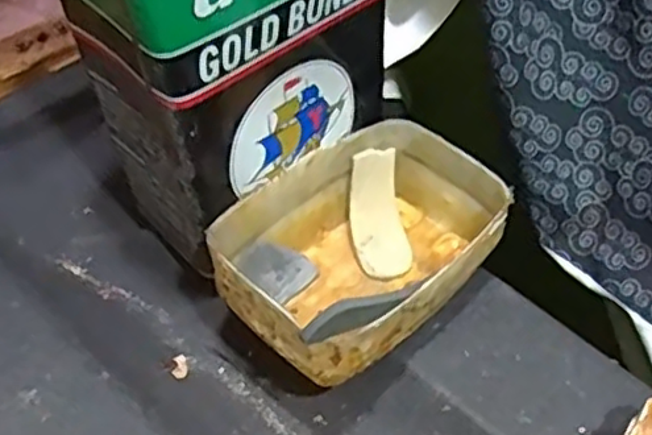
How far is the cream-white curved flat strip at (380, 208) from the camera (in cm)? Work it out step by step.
Opposite edges: (366, 149), (388, 280)
True size ≈ 9.4 cm
Size in pixels = √((388 - 366)² + (280 - 149)²) = 133 px
Focal length ≈ 760 px
Depth = focal length · true size / size in pixels = 760 · 9.4 / 133 = 53.7 cm
